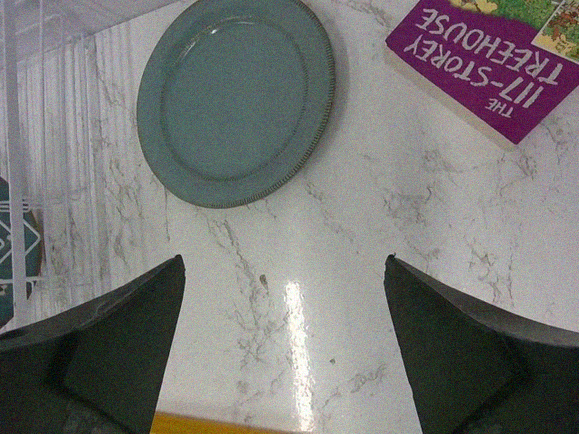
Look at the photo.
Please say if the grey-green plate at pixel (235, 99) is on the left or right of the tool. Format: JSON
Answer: {"answer": "left"}
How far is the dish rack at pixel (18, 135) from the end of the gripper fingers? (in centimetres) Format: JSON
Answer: {"answer_cm": 31.2}
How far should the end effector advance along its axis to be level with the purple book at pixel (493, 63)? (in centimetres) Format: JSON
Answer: {"answer_cm": 17.2}
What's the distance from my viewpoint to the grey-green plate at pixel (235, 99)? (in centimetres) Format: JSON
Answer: {"answer_cm": 35.2}
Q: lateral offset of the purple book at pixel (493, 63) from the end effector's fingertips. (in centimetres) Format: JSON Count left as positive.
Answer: {"left_cm": -15.4}
